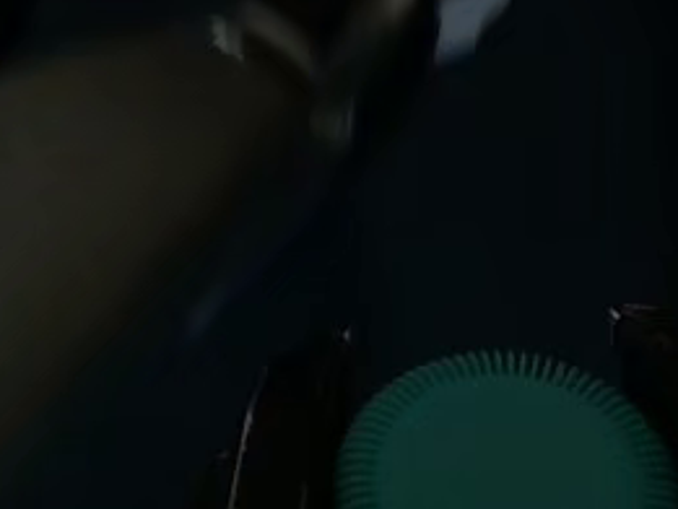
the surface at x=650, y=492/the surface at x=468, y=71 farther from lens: surface at x=468, y=71
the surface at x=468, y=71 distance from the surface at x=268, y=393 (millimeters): 588
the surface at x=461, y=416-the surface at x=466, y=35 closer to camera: surface at x=461, y=416
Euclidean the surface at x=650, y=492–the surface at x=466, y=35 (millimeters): 592
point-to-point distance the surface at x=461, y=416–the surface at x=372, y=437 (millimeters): 7
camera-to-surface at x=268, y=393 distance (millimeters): 88
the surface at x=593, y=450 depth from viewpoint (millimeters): 82
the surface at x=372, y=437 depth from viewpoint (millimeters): 84
